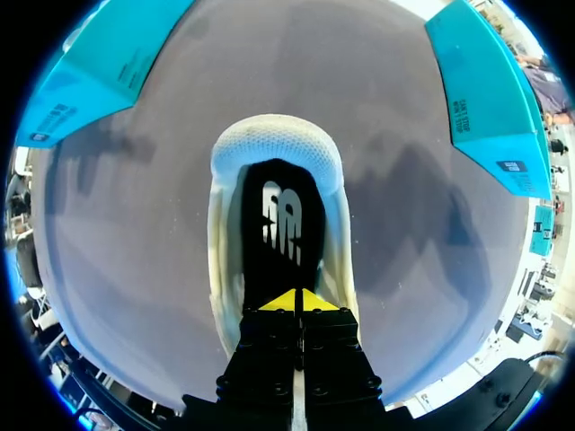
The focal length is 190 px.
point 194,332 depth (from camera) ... 18 cm
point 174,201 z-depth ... 15 cm
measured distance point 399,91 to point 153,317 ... 42 cm
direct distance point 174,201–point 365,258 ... 20 cm
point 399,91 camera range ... 16 cm
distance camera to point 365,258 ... 19 cm
